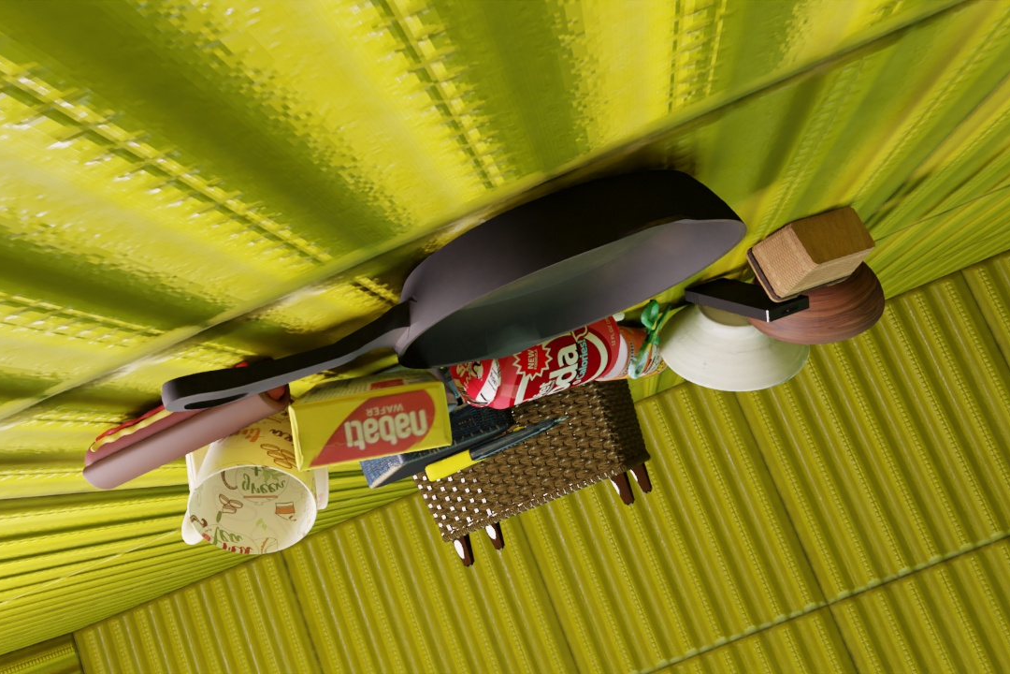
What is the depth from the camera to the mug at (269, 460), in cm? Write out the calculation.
Edge pixels: (185, 456), (328, 476)
Actual size across the view ≈ 12.3 cm
Size in the image = sqrt((328 - 185)^2 + (476 - 456)^2) = 144 px
Focal length ≈ 860 px
Depth = focal length * actual size / size in the image = 860 * 12.3 / 144 = 73.5 cm
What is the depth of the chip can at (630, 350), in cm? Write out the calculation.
Edge pixels: (596, 380), (665, 364)
Actual size across the view ≈ 8.6 cm
Size in the image = sqrt((665 - 596)^2 + (380 - 364)^2) = 71 px
Depth = focal length * actual size / size in the image = 860 * 8.6 / 71 = 104.2 cm
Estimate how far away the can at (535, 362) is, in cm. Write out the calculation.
Edge pixels: (457, 393), (620, 342)
Actual size across the view ≈ 14.4 cm
Size in the image = sqrt((620 - 457)^2 + (393 - 342)^2) = 171 px
Depth = focal length * actual size / size in the image = 860 * 14.4 / 171 = 72.4 cm
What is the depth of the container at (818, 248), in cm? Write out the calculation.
Edge pixels: (754, 273), (868, 231)
Actual size across the view ≈ 12.0 cm
Size in the image = sqrt((868 - 754)^2 + (273 - 231)^2) = 121 px
Depth = focal length * actual size / size in the image = 860 * 12.0 / 121 = 85.3 cm
